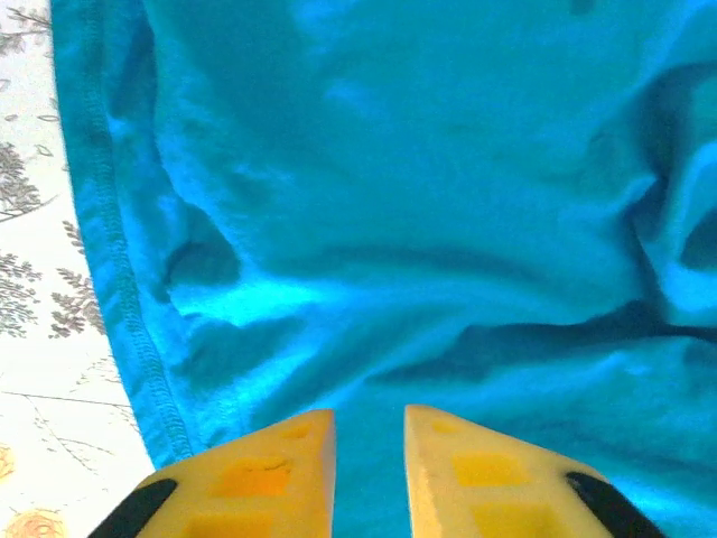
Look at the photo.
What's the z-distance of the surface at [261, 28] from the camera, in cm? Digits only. 19.4
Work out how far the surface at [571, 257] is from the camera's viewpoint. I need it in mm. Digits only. 213
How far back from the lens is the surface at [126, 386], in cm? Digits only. 20.0
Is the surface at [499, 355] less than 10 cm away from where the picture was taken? no
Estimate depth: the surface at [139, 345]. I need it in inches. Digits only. 7.8
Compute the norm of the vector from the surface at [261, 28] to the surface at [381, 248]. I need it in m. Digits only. 0.113
